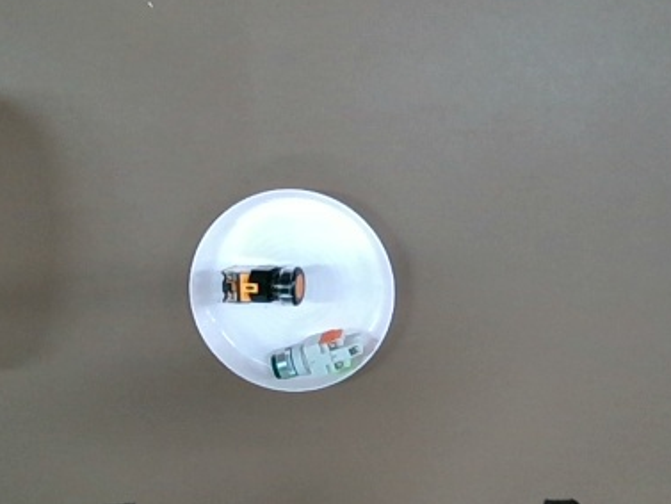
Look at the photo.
**Question:** Depth of the white plate at pixel (346, 235) from the viewer, in m?
**Answer:** roughly 0.619 m

**Question:** Has the orange switch at pixel (260, 284) got more than 0.44 m of space between it and the camera? (yes/no)
**Answer:** yes

**Question:** What's the depth of pixel (41, 287) in this frame, in m?
**Answer:** roughly 0.662 m

**Question:** What is the direct line distance between the orange switch at pixel (260, 284) and pixel (41, 287), in m?
**Answer:** roughly 0.220 m

**Question:** Along the viewing direction, how far away is pixel (360, 250), in m?
**Answer:** roughly 0.619 m

**Question:** nearer the camera? pixel (540, 13) or pixel (24, 326)
**Answer:** pixel (540, 13)

